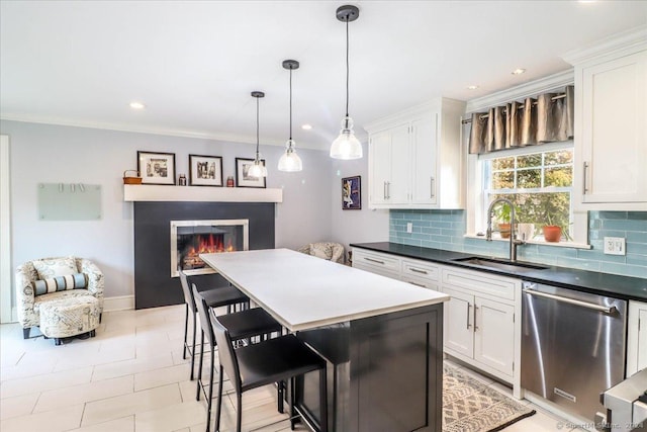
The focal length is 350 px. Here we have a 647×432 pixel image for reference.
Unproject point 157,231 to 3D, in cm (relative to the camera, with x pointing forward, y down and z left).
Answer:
(466, 20, 222)

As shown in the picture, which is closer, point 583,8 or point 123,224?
point 583,8

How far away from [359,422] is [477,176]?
2.64 m

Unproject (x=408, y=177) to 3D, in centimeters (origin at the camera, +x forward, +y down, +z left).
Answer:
(375, -41, -92)

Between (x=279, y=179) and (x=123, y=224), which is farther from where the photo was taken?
(x=279, y=179)

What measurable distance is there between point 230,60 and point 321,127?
2.23m

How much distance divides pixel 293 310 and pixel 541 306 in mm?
1712

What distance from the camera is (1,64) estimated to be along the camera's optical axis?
256cm

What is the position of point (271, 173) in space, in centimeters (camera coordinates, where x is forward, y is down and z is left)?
(549, -67, 82)

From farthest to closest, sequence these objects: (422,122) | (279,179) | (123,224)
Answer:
(279,179)
(123,224)
(422,122)

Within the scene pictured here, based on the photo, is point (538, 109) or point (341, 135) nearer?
point (341, 135)

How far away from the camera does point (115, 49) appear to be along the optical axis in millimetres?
2314

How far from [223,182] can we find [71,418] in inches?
133

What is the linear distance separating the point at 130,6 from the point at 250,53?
0.75m

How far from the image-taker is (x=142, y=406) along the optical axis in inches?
95.3

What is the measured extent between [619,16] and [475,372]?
8.54 feet

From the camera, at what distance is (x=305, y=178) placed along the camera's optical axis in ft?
19.0

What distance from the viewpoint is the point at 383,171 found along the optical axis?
4113 mm

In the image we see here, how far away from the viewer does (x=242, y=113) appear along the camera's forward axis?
3.92 metres

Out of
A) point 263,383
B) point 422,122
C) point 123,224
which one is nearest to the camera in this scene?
point 263,383

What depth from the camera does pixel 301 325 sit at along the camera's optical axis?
4.70ft

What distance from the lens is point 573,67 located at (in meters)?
2.50

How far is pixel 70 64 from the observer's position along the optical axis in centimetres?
257
